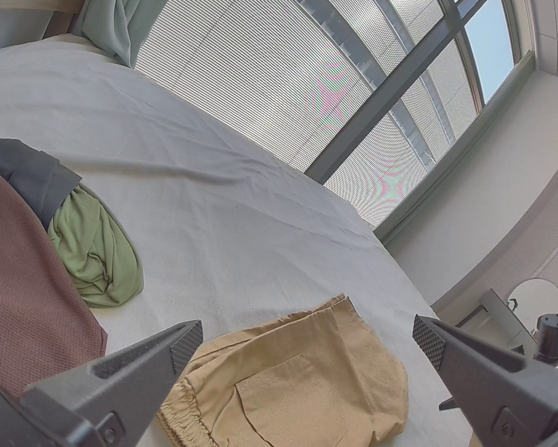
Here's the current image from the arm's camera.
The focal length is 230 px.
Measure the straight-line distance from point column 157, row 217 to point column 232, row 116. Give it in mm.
The distance separating point column 157, row 217 and point column 232, row 116 is roughly 971 mm.

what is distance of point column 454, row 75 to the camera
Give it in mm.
Point column 454, row 75 sits 1290 mm from the camera.

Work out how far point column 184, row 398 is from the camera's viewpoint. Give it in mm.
In camera coordinates, point column 184, row 398 has a depth of 156 mm.

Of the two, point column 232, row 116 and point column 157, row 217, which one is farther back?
As for point column 232, row 116 and point column 157, row 217, the farther away is point column 232, row 116.

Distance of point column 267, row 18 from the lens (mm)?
From where the picture was taken, point column 267, row 18 is about 834 mm away.

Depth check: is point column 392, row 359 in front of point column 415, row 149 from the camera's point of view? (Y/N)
Y

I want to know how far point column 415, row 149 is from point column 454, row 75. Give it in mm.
The straight-line distance between point column 415, row 149 and point column 454, row 75 is 738 mm.

